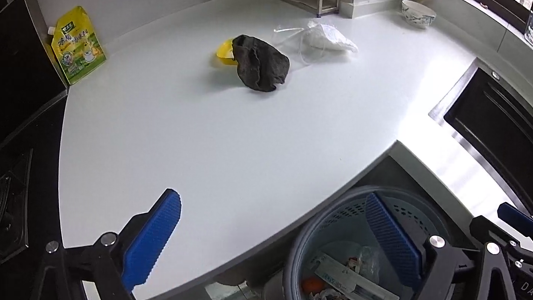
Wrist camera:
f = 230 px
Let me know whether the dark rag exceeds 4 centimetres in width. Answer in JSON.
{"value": true}
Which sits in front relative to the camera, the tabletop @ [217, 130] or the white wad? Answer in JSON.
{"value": "tabletop"}
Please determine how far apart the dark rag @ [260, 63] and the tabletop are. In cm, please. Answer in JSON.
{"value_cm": 12.6}
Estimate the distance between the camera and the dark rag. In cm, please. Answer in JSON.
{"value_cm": 35.2}
